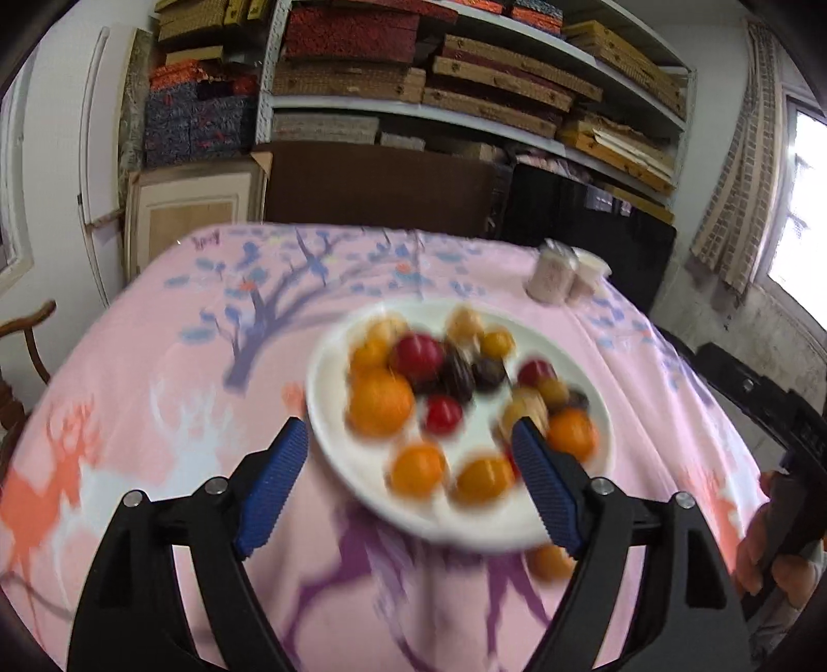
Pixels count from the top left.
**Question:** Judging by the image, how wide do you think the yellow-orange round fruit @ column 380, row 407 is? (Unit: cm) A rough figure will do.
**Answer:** roughly 4 cm

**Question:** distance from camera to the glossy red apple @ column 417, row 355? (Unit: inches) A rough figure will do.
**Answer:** roughly 9 in

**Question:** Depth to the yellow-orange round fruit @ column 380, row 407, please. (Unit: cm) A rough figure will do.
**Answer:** roughly 20 cm

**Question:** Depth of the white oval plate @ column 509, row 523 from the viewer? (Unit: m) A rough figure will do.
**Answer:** roughly 0.18 m

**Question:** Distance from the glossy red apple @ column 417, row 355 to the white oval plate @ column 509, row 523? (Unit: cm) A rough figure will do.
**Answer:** roughly 13 cm

